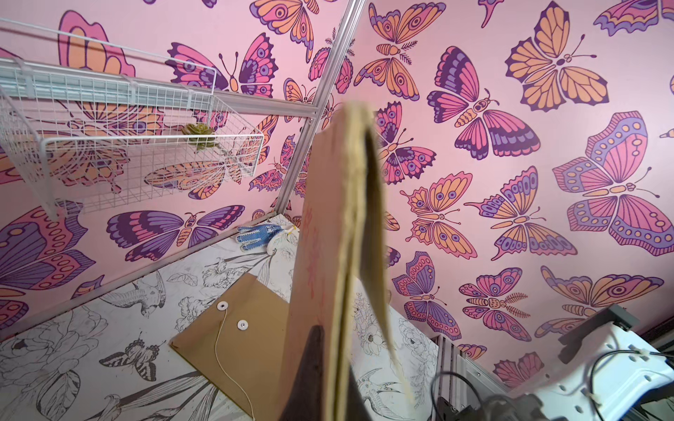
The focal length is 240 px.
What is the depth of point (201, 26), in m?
0.41
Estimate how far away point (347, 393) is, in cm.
6.3
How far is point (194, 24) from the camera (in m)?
0.40
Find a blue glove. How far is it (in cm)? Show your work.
Location: (256, 235)
Endpoints: (236, 239), (274, 235)
Size in the image = √((274 - 236)² + (239 - 235)²) = 38 px
Real size ≈ 12.8 cm
Distance = focal length × real size / size in the image = 240 × 12.8 / 38 = 80.8 cm
